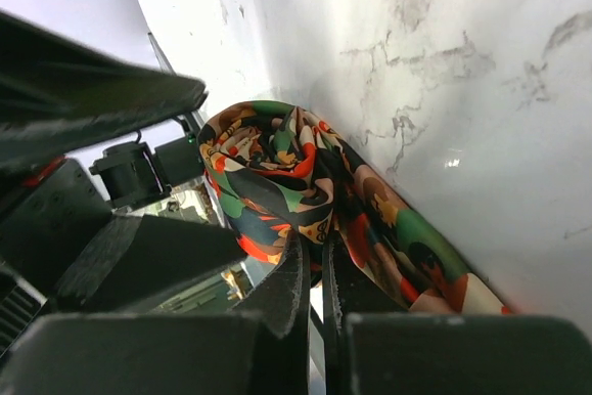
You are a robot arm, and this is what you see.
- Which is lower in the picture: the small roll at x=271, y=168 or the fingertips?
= the fingertips
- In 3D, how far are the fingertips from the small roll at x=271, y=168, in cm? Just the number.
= 4
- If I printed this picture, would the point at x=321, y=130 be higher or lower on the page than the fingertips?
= higher
